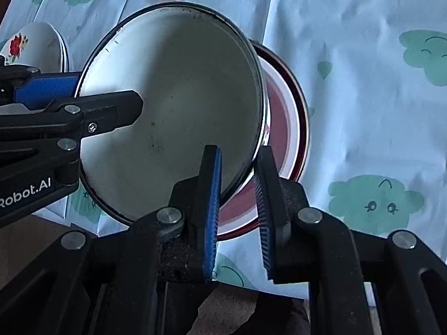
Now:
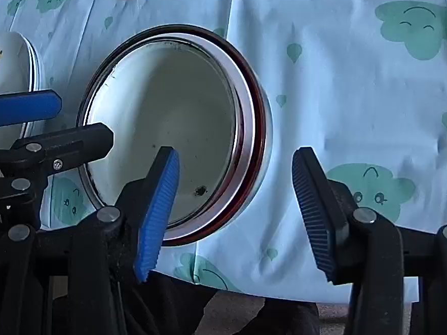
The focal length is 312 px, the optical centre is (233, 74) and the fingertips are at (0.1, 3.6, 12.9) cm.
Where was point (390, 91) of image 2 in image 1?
[408, 111]
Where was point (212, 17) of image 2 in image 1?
[247, 29]
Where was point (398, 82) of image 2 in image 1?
[415, 104]
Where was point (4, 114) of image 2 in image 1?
[41, 95]
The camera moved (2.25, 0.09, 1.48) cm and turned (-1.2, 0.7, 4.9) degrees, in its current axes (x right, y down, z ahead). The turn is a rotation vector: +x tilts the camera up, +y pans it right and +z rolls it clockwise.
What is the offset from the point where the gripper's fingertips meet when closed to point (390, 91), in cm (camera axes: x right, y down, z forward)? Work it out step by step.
In image 1: (408, 111)
Lens distortion: too large to triangulate
Depth by eye ≈ 18.5 cm
Right of the camera ≈ 10.2 cm
Down from the camera ≈ 1.1 cm
From the fingertips = (right, down, depth) - fingertips = (10.2, 1.1, 18.5) - (0.1, 3.6, 12.9) = (10.1, -2.5, 5.6) cm
Would the fingertips close on that exact spot? no
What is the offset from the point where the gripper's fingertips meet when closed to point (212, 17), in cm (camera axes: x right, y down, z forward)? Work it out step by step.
In image 1: (247, 29)
Lens distortion: small
Without the rotation = (247, 29) rotated by (1.2, -0.7, -4.9) degrees = (239, 21)
Disparity in x = 239 - 212 = 27 px
Pixels from centre = 239 - 233 = 6 px
Depth = (focal length × move right - pixels from centre × move ahead) / disparity = (312 × 2.25 - 6 × 1.48) / 27 = (702 - 8.88) / 27 = 693.12 / 27 = 25.7 cm
Right of the camera = (x - centre x) × depth / focal length = (212 - 233) × 25.7 / 312 = -1.7 cm
Down from the camera = (y - centre y) × depth / focal length = (17 - 74) × 25.7 / 312 = -4.7 cm
From the fingertips = (right, down, depth) - fingertips = (-1.7, -4.7, 25.7) - (0.1, 3.6, 12.9) = (-1.8, -8.3, 12.8) cm
Would the fingertips close on that exact spot? no
